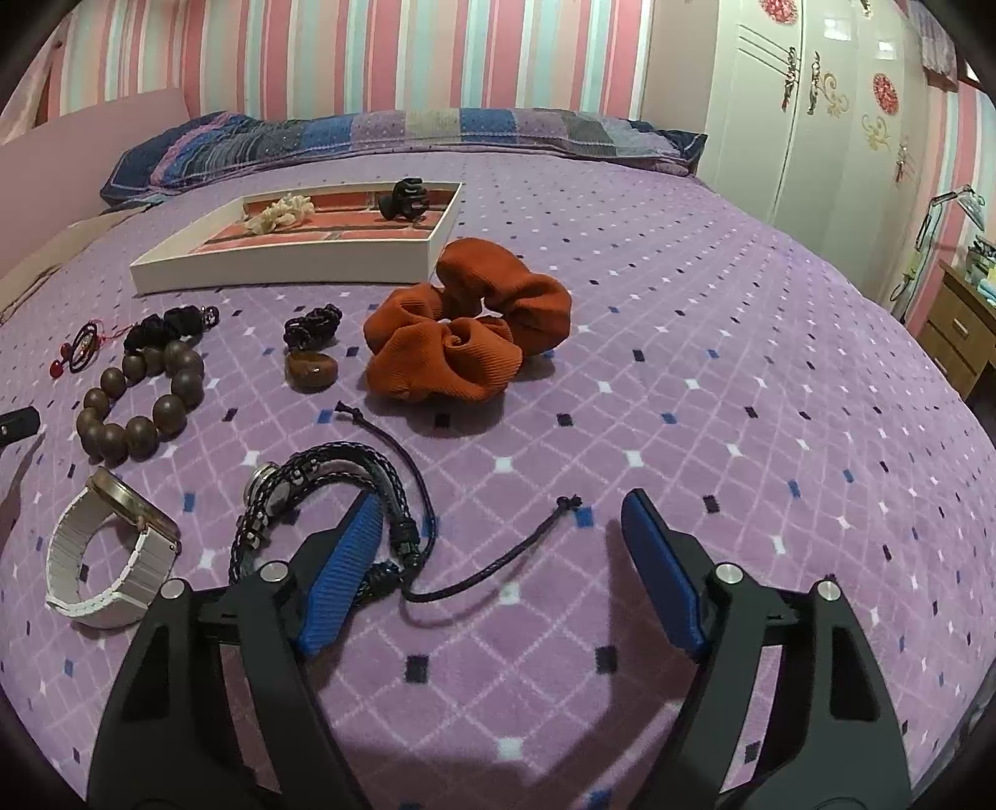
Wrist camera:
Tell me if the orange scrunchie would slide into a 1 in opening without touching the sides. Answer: No.
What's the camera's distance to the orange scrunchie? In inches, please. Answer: 5.6
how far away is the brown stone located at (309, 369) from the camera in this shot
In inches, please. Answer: 6.5
